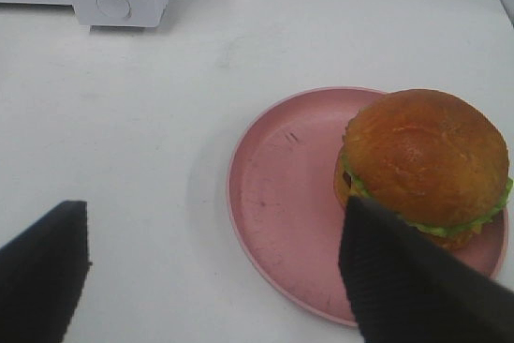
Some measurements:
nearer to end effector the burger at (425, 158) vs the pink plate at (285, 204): The burger.
